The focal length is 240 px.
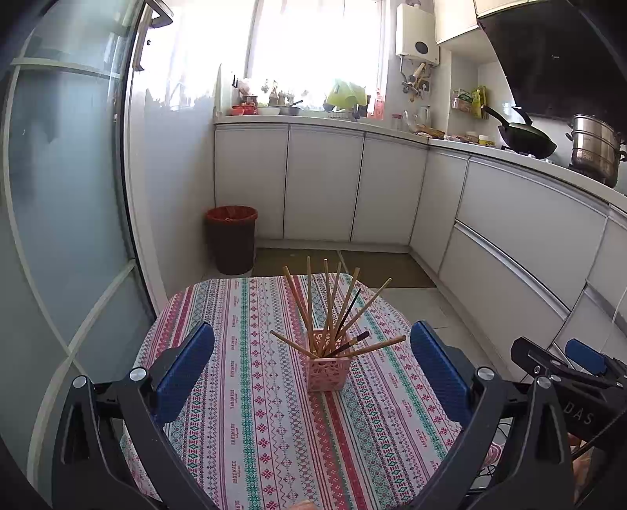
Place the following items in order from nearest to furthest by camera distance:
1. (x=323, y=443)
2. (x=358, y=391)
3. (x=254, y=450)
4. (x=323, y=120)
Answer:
(x=254, y=450)
(x=323, y=443)
(x=358, y=391)
(x=323, y=120)

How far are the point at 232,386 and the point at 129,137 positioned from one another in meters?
0.507

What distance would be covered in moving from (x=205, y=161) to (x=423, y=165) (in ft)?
3.968

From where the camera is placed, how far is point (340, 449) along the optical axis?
0.296m

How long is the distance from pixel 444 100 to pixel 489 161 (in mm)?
982

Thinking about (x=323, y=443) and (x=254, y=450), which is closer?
(x=254, y=450)

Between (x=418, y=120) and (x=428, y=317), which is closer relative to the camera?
(x=428, y=317)

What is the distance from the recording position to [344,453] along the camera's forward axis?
0.948ft

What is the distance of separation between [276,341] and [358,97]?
1512 mm

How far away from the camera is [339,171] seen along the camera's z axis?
1261 mm

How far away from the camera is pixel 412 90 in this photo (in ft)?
4.806

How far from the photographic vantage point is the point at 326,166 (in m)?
1.241

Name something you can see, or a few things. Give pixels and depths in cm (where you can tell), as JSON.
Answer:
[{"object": "wok", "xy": [525, 139]}, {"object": "red-lined bin", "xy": [231, 239], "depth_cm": 109.4}, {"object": "pink perforated holder", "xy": [326, 366], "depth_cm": 36.3}, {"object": "glass door", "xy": [58, 195]}, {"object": "patterned tablecloth", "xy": [255, 411], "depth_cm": 34.9}]

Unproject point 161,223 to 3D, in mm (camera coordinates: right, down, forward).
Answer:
(-504, -109, 682)

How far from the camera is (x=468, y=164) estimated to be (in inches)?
34.99

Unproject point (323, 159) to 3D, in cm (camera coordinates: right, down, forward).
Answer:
(5.2, -52.0, 122.4)

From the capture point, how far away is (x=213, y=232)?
3.565 ft

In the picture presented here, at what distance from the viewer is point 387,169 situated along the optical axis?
4.170 feet
